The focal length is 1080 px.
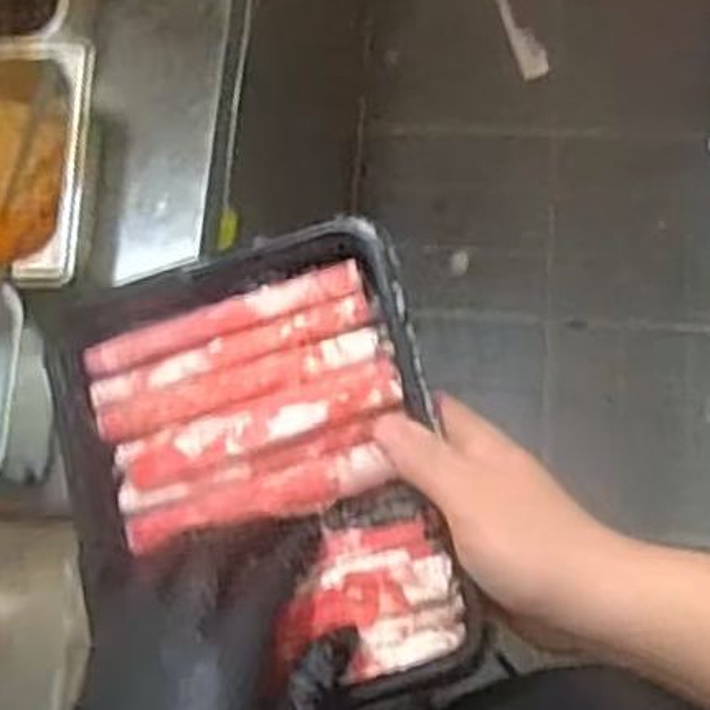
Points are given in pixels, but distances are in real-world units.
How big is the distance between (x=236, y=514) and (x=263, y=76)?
1041 mm

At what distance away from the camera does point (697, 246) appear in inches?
58.15

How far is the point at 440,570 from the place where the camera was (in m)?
0.469

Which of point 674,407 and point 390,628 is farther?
point 674,407

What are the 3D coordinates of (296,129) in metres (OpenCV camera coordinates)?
(-0.082, -0.315, 1.494)

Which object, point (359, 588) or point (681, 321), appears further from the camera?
point (681, 321)

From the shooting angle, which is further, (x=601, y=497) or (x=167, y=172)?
(x=601, y=497)

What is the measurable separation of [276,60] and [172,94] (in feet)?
2.062

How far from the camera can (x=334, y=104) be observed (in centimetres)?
151.4

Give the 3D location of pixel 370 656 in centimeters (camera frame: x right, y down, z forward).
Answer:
(0.7, 12.9, 47.5)

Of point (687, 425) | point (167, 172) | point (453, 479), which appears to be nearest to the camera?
point (453, 479)

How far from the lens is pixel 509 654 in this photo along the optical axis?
47.1 cm

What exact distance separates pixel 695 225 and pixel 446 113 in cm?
40.0

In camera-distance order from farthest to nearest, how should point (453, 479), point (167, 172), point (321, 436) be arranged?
point (167, 172) → point (321, 436) → point (453, 479)

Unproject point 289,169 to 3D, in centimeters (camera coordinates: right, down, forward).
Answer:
(-9.1, -26.0, 150.2)

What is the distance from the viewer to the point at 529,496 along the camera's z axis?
45.5cm

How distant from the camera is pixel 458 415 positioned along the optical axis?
0.499m

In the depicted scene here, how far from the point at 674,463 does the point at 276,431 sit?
108.2cm

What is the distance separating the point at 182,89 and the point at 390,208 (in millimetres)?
693

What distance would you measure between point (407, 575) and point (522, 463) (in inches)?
2.74

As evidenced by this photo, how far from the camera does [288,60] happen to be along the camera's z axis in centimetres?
145.9

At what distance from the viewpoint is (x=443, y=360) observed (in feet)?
4.971

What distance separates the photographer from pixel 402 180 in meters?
1.518
